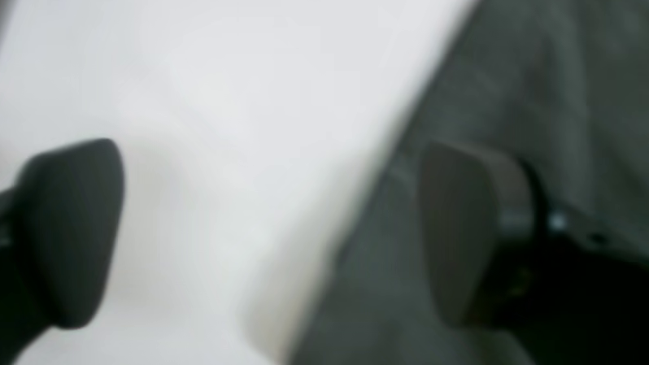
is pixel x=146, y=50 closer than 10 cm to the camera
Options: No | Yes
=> No
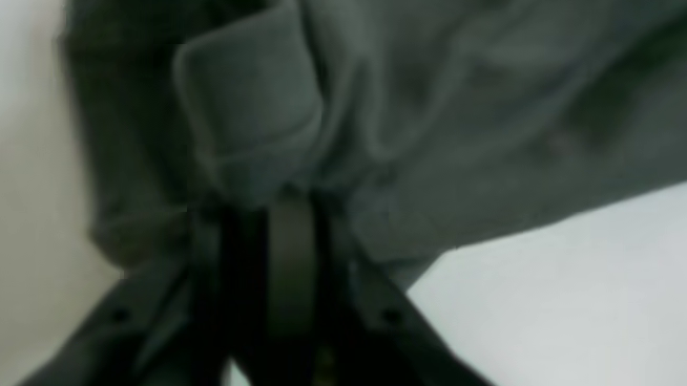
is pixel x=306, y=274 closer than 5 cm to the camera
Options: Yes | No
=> No
